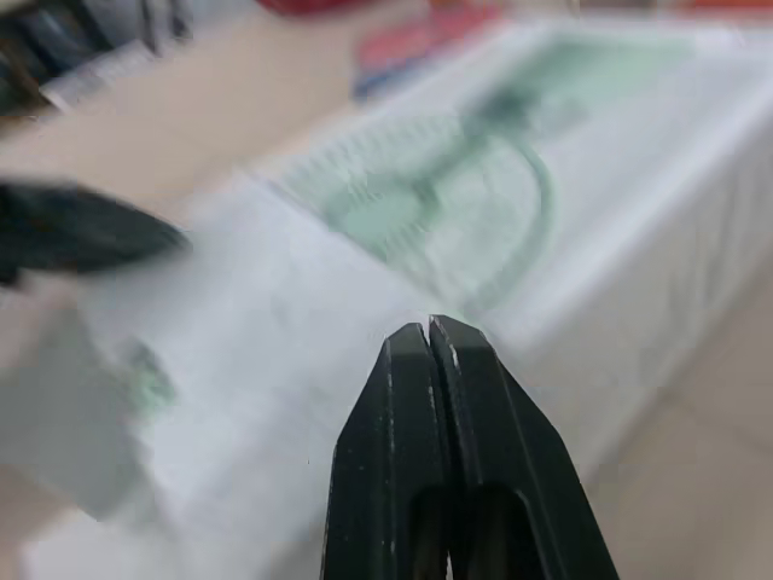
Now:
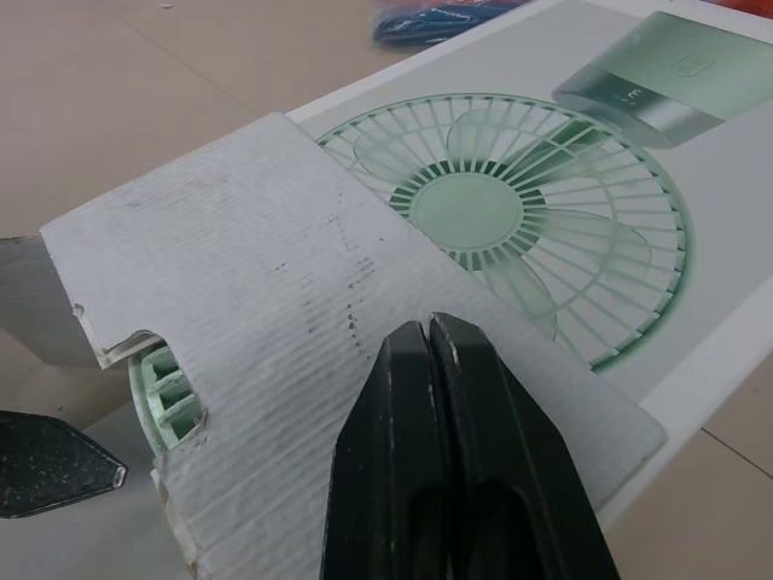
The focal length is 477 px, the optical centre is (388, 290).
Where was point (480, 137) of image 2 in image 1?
[393, 154]
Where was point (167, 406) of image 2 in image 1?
moved
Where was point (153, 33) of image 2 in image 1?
[169, 118]
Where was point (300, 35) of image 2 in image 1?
[290, 102]
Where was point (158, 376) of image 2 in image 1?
moved
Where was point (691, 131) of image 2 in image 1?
[565, 123]
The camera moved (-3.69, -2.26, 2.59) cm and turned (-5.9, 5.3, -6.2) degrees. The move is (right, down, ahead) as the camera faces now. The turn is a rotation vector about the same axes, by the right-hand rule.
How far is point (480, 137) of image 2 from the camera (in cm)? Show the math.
Same point in image 1: (393, 154)
Lens distortion: small
Corrected for the turn = (393, 154) rotated by (5.9, -5.3, 6.2) degrees = (366, 98)
Parallax in x = 366 − 480 = -114 px
Pixels from centre = 366 − 388 = -22 px
Depth = (focal length × move right − pixels from centre × move ahead) ÷ parallax = (477 × (-3.69) − (-22) × 2.59) ÷ (-114) = (-1760.13 − (-56.98)) ÷ (-114) = -1703.15 ÷ (-114) = 14.9 cm
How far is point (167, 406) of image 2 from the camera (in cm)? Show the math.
Same point in image 1: it moved, so can't triangulate
Depth ≈ 10.7 cm
